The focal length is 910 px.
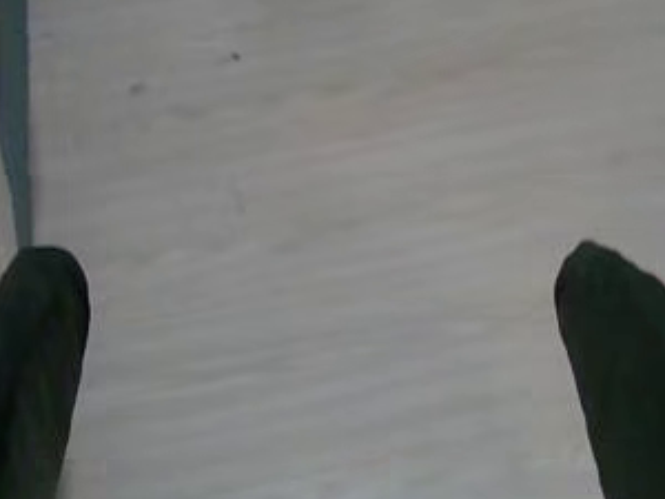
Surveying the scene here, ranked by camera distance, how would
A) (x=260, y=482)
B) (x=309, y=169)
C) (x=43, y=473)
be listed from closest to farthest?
(x=43, y=473)
(x=260, y=482)
(x=309, y=169)

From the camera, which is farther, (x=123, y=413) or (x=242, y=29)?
(x=242, y=29)

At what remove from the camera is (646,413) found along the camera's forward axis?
9.0 centimetres

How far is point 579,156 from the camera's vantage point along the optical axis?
3.331 feet

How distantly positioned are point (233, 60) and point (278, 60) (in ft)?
0.181

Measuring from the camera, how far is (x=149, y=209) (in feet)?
3.212

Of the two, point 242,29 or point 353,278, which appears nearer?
point 353,278

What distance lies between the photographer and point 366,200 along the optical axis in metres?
0.984

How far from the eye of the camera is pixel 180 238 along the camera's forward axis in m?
0.960

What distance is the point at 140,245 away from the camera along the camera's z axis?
3.139 feet

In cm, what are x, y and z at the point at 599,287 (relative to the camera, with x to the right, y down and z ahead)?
(2.9, 0.4, 10.3)

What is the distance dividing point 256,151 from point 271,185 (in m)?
0.052

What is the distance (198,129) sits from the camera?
104.1 centimetres

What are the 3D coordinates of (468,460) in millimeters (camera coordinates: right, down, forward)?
(119, 184, 846)

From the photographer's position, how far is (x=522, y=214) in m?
0.973

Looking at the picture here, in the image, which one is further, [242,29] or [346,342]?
[242,29]

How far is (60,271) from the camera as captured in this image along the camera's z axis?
9.9cm

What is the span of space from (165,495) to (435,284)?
327mm

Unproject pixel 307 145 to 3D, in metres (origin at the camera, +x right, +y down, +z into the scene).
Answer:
(-0.030, -0.119, 1.026)

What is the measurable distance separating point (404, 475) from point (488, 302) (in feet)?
0.621

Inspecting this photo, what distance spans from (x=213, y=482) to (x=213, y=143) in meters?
0.379

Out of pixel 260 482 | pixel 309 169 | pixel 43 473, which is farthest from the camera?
pixel 309 169

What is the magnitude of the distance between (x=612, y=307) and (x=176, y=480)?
2.608 ft
